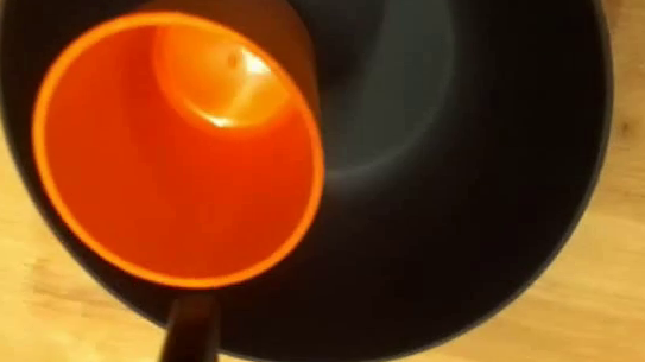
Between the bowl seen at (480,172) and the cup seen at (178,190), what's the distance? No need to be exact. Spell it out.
Four inches.

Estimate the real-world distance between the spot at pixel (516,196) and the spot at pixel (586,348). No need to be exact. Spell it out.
Four inches.

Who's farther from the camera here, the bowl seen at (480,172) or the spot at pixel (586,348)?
The spot at pixel (586,348).

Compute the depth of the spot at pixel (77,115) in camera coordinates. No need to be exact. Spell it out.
Ten inches.

